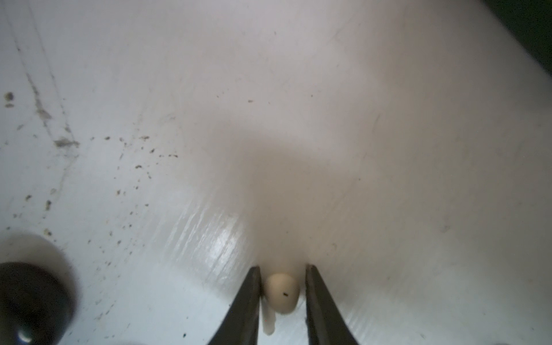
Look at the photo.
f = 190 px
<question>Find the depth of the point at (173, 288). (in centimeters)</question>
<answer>Roughly 9.6 centimeters.</answer>
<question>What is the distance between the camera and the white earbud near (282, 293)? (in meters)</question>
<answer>It's roughly 0.090 meters from the lens.</answer>
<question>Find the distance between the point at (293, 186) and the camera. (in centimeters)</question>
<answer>It's about 9.1 centimeters away.</answer>
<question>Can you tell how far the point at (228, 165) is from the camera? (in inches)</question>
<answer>I'd estimate 3.5 inches.</answer>
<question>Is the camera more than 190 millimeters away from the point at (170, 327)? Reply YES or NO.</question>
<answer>NO</answer>
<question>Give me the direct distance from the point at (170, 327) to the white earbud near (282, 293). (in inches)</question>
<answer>It's about 2.4 inches.</answer>
